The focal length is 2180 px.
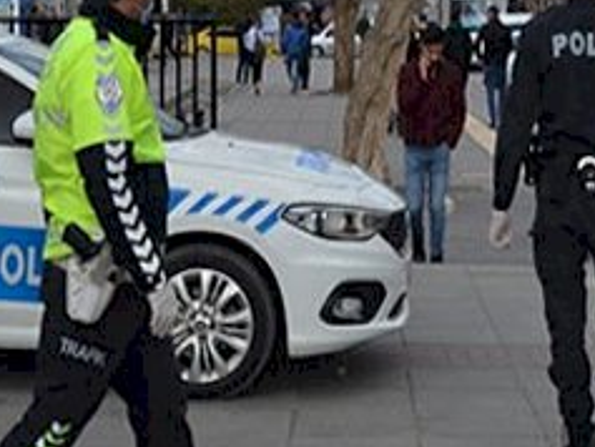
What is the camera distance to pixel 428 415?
28.8 ft

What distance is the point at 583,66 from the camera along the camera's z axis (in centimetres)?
713

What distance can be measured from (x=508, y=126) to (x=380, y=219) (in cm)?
211

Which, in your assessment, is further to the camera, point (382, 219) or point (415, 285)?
point (415, 285)

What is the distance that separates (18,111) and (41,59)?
515 mm

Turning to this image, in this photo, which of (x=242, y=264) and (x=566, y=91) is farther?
(x=242, y=264)

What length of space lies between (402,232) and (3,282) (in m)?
1.75

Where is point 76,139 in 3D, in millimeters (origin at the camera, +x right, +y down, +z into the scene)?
(-562, -215, 5596)

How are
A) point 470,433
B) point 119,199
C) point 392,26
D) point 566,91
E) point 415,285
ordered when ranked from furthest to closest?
point 392,26
point 415,285
point 470,433
point 566,91
point 119,199

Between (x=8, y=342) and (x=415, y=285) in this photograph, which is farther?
(x=415, y=285)

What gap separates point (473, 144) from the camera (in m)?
29.3

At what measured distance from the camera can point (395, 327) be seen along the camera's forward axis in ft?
30.7

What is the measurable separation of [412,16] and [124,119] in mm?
14805

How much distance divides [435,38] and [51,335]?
34.4 feet

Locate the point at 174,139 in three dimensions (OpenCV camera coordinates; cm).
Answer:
(-54, -37, 956)

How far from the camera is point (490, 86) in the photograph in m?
31.4

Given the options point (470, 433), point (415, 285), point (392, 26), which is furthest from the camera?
point (392, 26)

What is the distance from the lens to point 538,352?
10443 mm

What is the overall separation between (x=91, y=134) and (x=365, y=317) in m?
3.82

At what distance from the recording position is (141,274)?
5602 millimetres

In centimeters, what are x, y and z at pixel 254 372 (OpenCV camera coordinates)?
(-18, 62, 904)

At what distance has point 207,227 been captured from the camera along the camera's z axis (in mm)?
9015

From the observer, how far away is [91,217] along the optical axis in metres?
5.68
